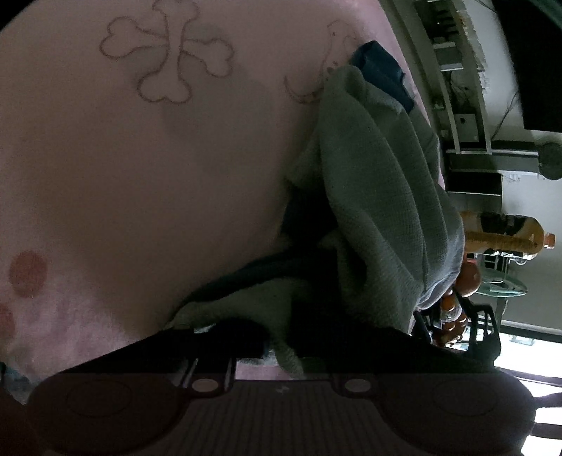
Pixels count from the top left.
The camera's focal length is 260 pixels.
Tell me whether pixel (469, 105) is closer to the camera than pixel (257, 408). Write 1 for yes and 0 for no.
0

I need the depth offset of pixel (469, 80) relative to pixel (331, 428), please. In meters, please. A rough figure will do.
I'd say 1.3 m.

Give me the range from the camera to pixel (457, 75). In meters, please. A rough figure will do.
The depth is 1.4 m.

How much distance separates the camera from pixel (464, 161)? In meters, please. A rough figure will do.
Its depth is about 1.8 m.

Find the distance between pixel (331, 428) and pixel (457, 75). In meters, please. A rough figure will do.
Just about 2.4 m.

Q: distance between pixel (469, 80) and pixel (469, 105)? In meters, please. A rough figure will do.
I'd say 0.2 m.

i need the depth for pixel (469, 279)
In meters, please. A rough figure will do.
Somewhere near 0.5 m.

